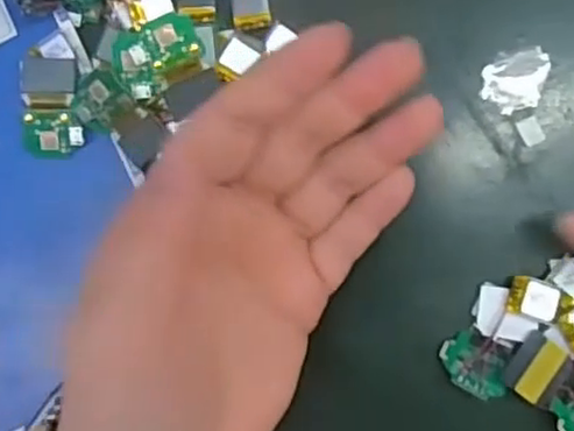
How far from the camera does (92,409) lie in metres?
0.221

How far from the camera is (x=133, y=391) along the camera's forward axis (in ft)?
0.713

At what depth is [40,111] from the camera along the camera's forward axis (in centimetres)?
29.4

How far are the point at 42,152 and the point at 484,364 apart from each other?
0.183 m

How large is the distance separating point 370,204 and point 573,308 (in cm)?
8.7

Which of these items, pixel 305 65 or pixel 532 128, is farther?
pixel 532 128

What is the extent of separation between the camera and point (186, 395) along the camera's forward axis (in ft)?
0.718

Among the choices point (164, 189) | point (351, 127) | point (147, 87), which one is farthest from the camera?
point (147, 87)

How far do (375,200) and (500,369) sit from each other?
0.271ft

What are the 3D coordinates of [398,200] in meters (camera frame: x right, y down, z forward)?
(0.037, -0.005, 0.253)

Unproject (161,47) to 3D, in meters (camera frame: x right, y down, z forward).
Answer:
(-0.046, -0.062, 0.280)

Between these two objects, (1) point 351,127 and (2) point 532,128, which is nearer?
(1) point 351,127

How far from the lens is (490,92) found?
0.947ft

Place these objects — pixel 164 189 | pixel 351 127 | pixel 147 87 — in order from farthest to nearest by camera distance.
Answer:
pixel 147 87
pixel 351 127
pixel 164 189

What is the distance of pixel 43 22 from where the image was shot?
297 millimetres

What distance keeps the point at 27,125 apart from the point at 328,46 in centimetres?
13.9

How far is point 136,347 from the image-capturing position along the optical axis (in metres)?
0.214

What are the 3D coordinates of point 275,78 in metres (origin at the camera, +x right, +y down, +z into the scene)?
(-0.003, -0.039, 0.214)

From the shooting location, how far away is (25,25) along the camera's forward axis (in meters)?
0.299

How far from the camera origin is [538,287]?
0.283 meters

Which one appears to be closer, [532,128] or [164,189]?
[164,189]

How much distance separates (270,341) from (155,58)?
0.111 m

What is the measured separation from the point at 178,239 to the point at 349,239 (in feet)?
0.246
